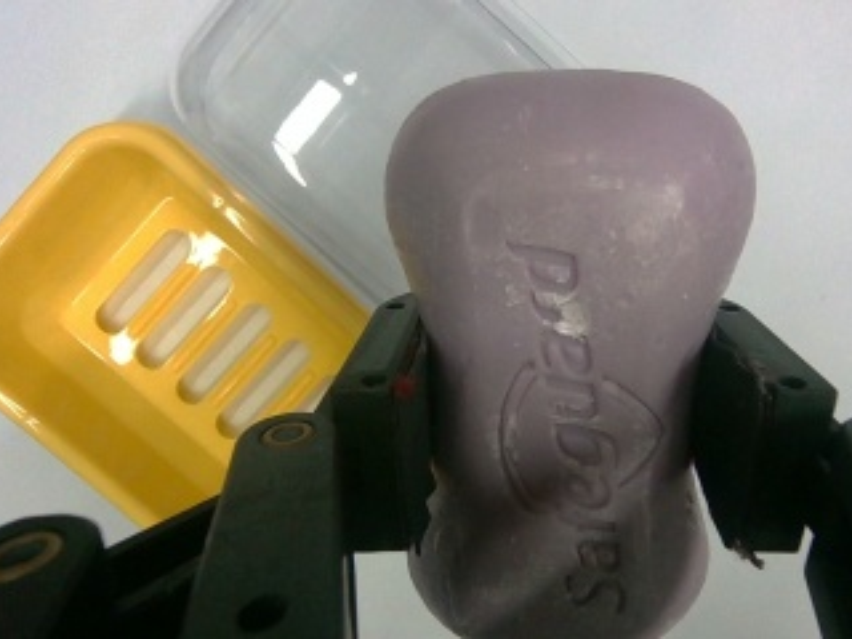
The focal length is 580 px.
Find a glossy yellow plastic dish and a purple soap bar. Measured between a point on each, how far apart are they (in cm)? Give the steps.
Glossy yellow plastic dish: at (147, 326), depth ≈ 19.0 cm
Purple soap bar: at (571, 174), depth ≈ 7.3 cm
Offset across the image ≈ 12.8 cm
Depth offset = 19.0 - 7.3 = 11.7 cm
Total distance = √(offset across the image² + depth offset²) = √(12.8² + 11.7²) = 17.3 cm
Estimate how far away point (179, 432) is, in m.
0.193
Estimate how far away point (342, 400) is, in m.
0.073
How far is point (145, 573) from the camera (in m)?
0.065
